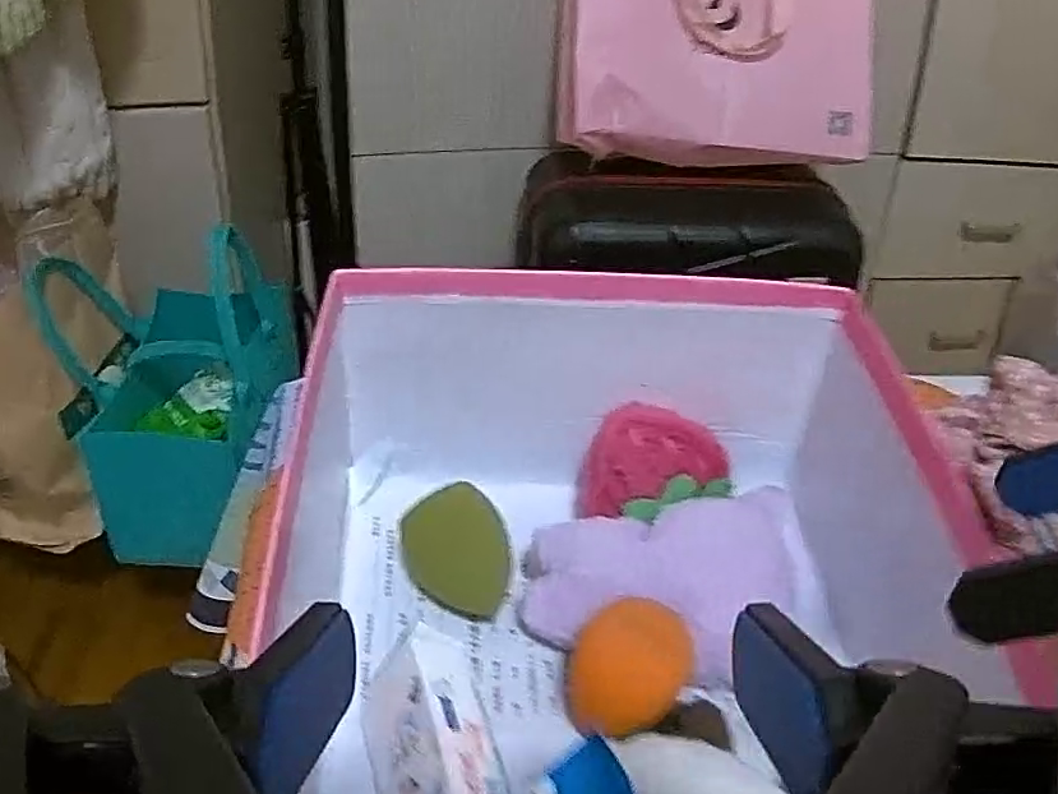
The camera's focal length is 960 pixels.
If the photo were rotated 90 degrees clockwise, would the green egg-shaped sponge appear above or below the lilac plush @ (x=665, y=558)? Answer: Above.
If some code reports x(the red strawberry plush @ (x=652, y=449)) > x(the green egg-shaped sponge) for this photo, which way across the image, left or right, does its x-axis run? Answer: Right.
